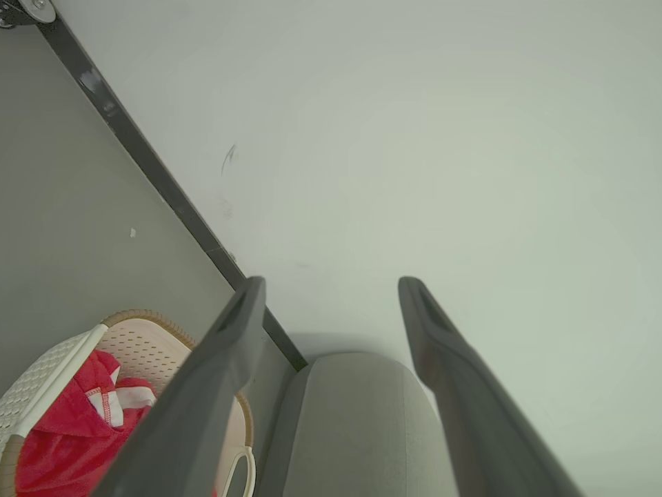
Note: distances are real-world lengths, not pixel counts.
- Point (439, 21) is how far from point (136, 382)?
- It comes to 62.4 cm.
- Can the camera see the basket right now?
- yep
- Estimate how far from the lens point (64, 125) is.
- Looks like 51.8 cm.
